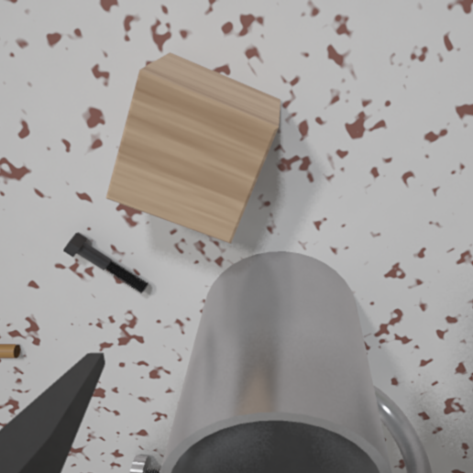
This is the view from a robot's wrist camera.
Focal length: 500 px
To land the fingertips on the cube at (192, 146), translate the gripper 35 millimetres left, 41 millimetres up and 46 millimetres forward.
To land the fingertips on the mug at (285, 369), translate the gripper 8 millimetres left, 17 millimetres down and 16 millimetres forward.
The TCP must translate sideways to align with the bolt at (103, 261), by 82 millimetres left.
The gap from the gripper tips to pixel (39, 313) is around 157 millimetres.
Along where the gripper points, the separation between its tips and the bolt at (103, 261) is 84 millimetres.
